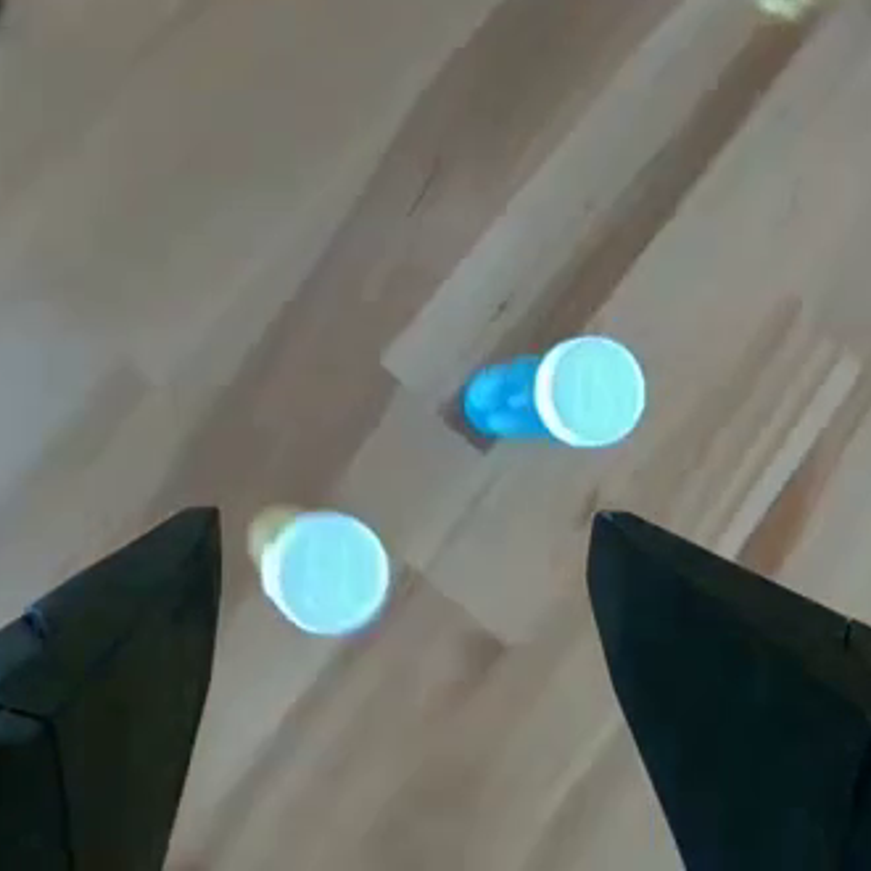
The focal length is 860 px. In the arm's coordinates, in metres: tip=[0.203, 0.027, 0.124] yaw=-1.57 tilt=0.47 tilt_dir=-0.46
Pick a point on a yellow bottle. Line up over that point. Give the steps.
Yellow bottle: at (328, 571)
Going straight down, the gripper lands at: (308, 513)
Offset right in the picture ≈ 0.005 m
Offset up in the picture ≈ -0.013 m
Picture right, in the arm's axes = (cos(yaw), sin(yaw)) = (cos(-1.57), sin(-1.57)) = (0.001, -1.000)
Picture up, in the arm's axes = (-sin(yaw), cos(yaw)) = (1.000, 0.001)
Move = offset right × picture right + offset up × picture up = 0.005 × (0.001, -1.000) + (-0.013) × (1.000, 0.001) = (-0.013, -0.005) m
New position = tip + move = (0.203, 0.027) + (-0.013, -0.005) = (0.190, 0.022) m
Distance to move = √((-0.013)² + (-0.005)²) = 0.014 m
Lined up already (within 0.02 m)? 0.014 < 0.02, so yes
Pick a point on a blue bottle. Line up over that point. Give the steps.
Blue bottle: at (558, 397)
Going straight down, the gripper lands at: (308, 513)
Offset right in the picture ≈ 0.061 m
Offset up in the picture ≈ 0.027 m
Picture right, in the arm's axes = (cos(yaw), sin(yaw)) = (cos(-1.57), sin(-1.57)) = (0.001, -1.000)
Picture up, in the arm's axes = (-sin(yaw), cos(yaw)) = (1.000, 0.001)
Move = offset right × picture right + offset up × picture up = 0.061 × (0.001, -1.000) + 0.027 × (1.000, 0.001) = (0.027, -0.061) m
New position = tip + move = (0.203, 0.027) + (0.027, -0.061) = (0.230, -0.034) m
Distance to move = √(0.027² + (-0.061)²) = 0.067 m
Lined up already (within 0.02 m)? 0.067 ≥ 0.02, so no
